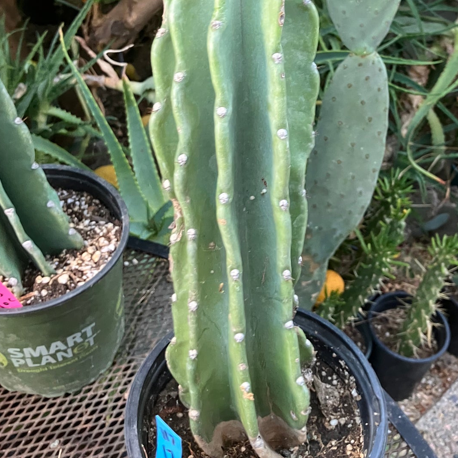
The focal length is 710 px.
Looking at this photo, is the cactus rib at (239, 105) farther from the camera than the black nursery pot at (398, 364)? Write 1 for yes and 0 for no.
0
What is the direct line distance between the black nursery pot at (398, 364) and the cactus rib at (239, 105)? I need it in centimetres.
Around 69.4 cm.
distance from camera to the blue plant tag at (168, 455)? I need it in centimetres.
The blue plant tag at (168, 455) sits about 55.6 cm away.
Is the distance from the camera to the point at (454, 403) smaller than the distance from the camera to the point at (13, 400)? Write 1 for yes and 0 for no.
0
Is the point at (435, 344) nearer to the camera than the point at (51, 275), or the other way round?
Should be the point at (51, 275).
